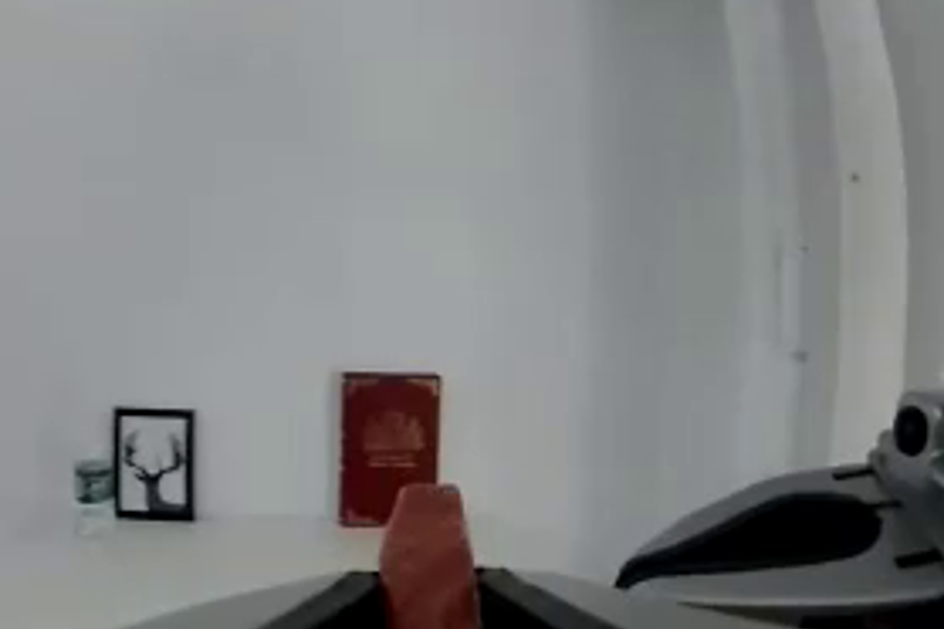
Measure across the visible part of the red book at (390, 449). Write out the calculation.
Physical size ≈ 17.4 cm
Edges: (340, 449), (438, 449)
Size in the image = 438 - 340 = 98 px
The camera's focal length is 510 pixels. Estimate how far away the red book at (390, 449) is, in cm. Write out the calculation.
Distance = focal length × physical size / size in the image = 510 × 17.4 / 98 = 90.6 cm
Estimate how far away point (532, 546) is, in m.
0.967
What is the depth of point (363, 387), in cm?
88.4
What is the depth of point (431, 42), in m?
0.972
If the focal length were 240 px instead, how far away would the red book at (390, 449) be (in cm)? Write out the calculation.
Distance = focal length × physical size / size in the image = 240 × 17.4 / 98 = 42.6 cm
